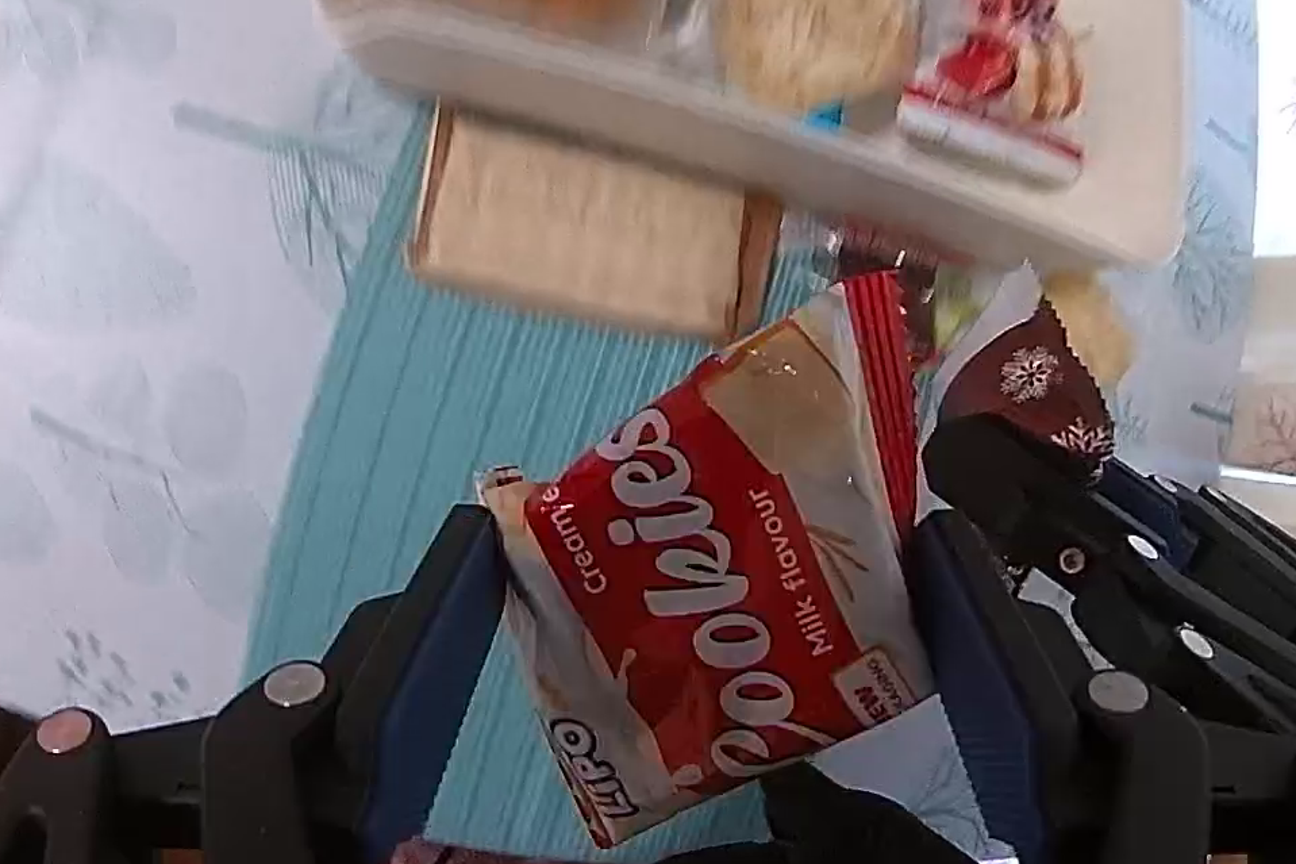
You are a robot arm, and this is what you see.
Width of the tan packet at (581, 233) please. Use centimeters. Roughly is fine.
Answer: About 6cm.
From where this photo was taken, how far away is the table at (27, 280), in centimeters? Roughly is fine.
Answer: It's about 22cm away.
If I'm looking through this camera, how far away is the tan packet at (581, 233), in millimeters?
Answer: 282mm from the camera.
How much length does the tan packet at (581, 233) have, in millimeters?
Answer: I'd put the tan packet at (581, 233) at 128mm.
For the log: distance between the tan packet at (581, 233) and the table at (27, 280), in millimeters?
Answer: Around 202mm.
